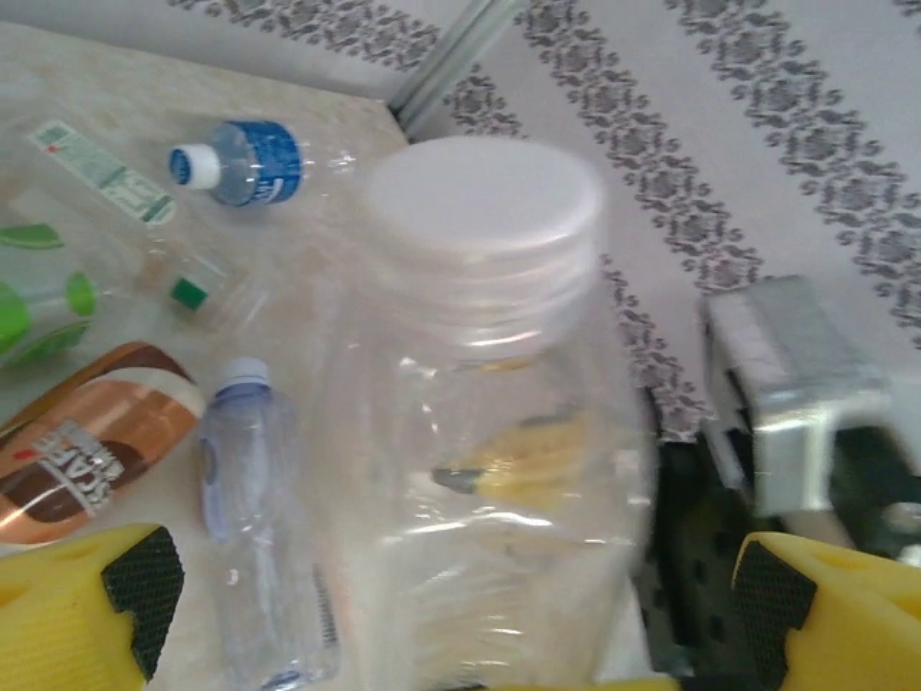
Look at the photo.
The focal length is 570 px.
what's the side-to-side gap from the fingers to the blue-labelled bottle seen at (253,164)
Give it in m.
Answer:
0.148 m to the left, approximately.
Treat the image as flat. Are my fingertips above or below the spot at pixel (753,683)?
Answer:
In the image, the fingertips are above the spot at pixel (753,683).
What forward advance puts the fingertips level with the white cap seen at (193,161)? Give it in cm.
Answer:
Around 33.4 cm to go.
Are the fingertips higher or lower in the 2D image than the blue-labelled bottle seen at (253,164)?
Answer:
The fingertips are lower in the 2D image.
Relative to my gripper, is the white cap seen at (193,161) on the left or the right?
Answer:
Should be left.
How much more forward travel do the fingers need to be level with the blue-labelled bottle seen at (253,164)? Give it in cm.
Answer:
Approximately 36.0 cm.
